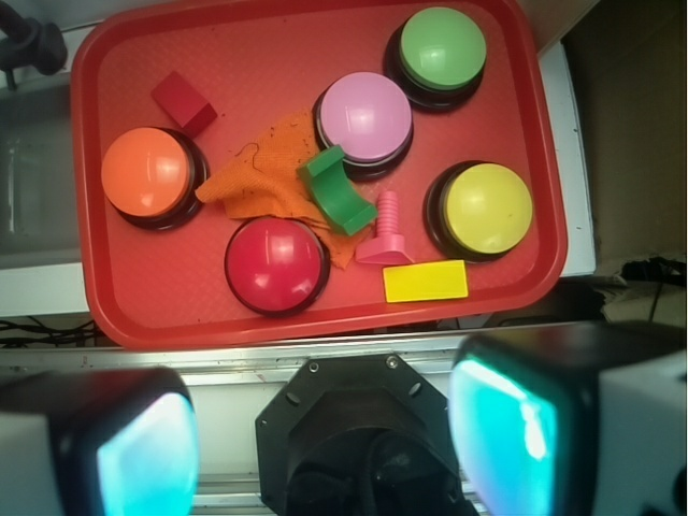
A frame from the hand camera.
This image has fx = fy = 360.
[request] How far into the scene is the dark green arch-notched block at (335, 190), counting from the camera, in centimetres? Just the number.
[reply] 27.3
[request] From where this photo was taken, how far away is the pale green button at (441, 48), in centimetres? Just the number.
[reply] 27.7
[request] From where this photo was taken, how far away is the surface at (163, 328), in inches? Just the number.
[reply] 11.6
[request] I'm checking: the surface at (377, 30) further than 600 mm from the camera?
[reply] No
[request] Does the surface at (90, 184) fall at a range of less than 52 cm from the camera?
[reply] Yes
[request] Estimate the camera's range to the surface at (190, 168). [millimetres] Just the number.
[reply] 280
